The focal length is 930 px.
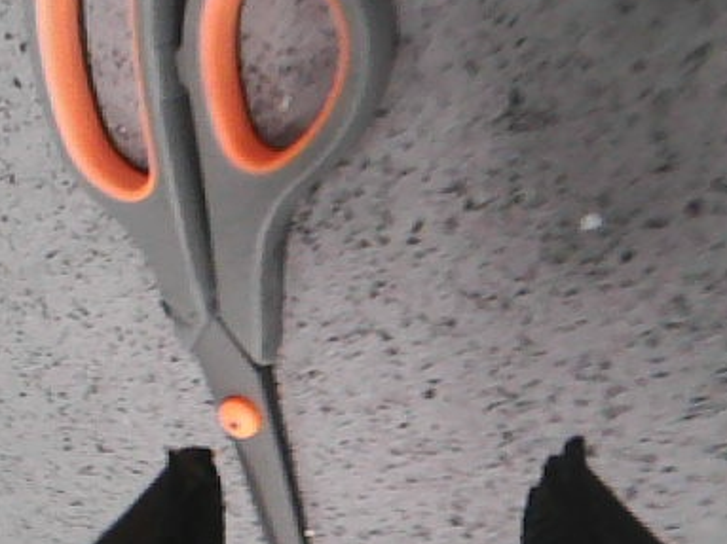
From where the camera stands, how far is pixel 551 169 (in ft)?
0.546

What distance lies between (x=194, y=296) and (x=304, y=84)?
2.23 inches

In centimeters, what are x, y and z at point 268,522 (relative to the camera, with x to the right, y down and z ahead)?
(-2.4, 6.2, 23.4)

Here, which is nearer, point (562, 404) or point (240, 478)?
point (562, 404)

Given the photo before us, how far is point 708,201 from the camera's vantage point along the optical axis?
0.513 ft

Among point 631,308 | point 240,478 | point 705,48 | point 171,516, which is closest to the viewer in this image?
point 171,516

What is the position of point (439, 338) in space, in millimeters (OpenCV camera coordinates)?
(16, 14, 191)

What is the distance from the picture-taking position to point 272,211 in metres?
0.190

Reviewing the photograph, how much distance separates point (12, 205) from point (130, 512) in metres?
0.155

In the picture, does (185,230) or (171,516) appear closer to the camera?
(171,516)

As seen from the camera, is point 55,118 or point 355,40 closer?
point 355,40

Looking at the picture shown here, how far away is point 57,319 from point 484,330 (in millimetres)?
116

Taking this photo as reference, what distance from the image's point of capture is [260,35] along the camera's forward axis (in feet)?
0.601

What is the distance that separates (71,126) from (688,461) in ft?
0.467

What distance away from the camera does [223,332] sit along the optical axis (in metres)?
0.212

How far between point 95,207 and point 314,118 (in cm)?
6.5

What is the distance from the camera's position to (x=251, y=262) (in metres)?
0.198

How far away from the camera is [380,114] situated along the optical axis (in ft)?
0.584

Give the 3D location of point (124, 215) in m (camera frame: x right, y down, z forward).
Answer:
(-0.053, -0.013, 0.207)

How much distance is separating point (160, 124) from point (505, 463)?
0.100 m

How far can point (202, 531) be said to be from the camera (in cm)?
10.0

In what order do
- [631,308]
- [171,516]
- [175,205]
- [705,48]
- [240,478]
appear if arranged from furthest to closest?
[240,478] > [175,205] > [631,308] > [705,48] > [171,516]

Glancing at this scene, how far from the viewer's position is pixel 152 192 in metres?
0.201
